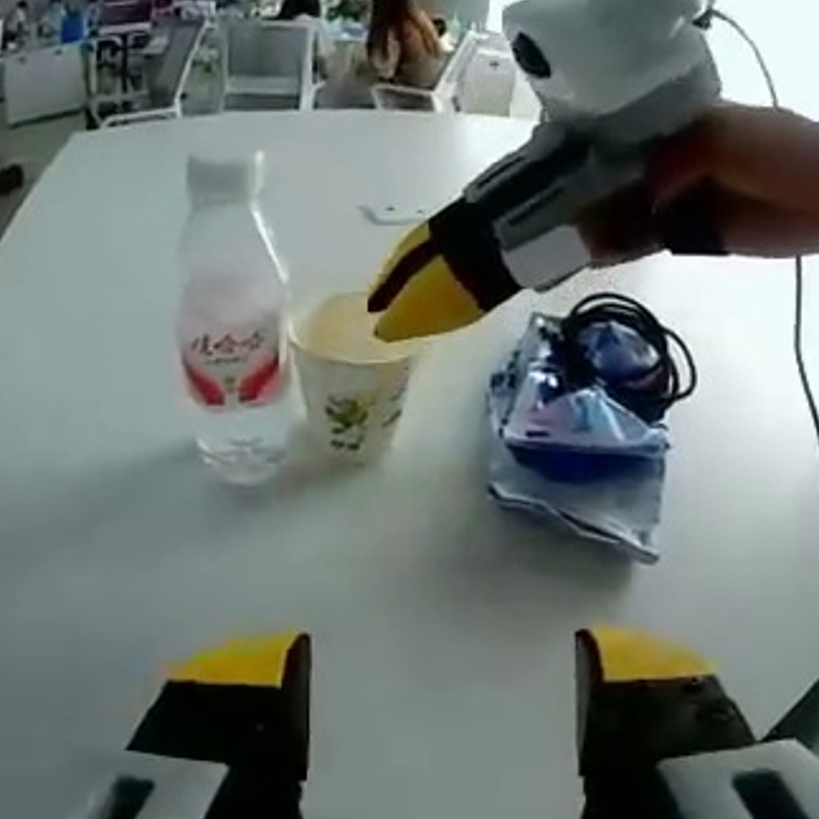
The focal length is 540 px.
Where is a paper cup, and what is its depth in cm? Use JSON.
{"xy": [353, 374], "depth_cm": 25.1}
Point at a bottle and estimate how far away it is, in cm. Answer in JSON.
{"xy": [234, 280], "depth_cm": 20.0}
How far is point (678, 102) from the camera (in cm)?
16.2
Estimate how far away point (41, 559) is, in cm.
21.1
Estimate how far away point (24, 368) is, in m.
0.306
